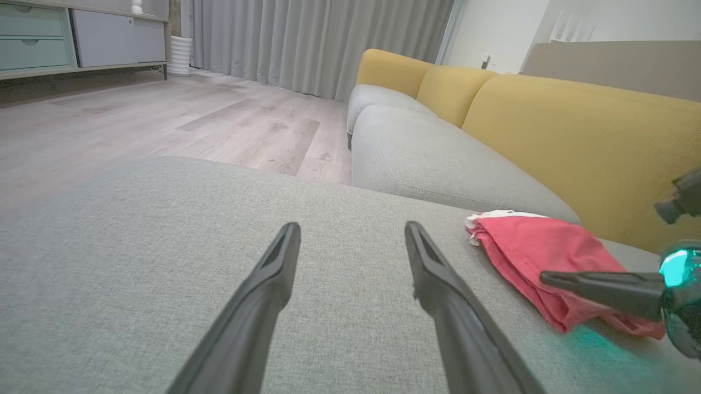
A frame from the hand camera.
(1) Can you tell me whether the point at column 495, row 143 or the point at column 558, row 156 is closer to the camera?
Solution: The point at column 558, row 156
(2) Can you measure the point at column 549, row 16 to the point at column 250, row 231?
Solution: 2.05 m
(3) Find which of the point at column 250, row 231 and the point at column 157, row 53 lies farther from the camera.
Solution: The point at column 157, row 53
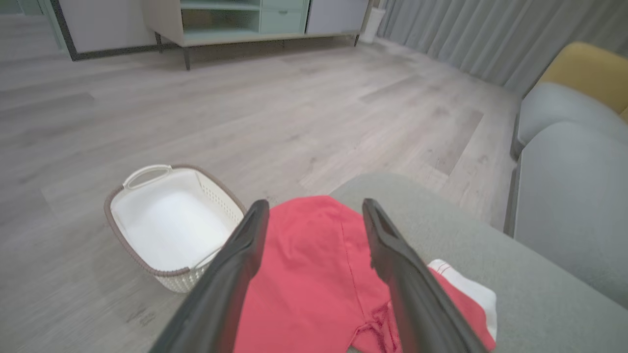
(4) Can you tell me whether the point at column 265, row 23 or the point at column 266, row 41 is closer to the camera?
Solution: The point at column 265, row 23
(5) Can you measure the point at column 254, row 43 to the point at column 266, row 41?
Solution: 0.13 m
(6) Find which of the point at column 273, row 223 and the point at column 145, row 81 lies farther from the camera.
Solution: The point at column 145, row 81
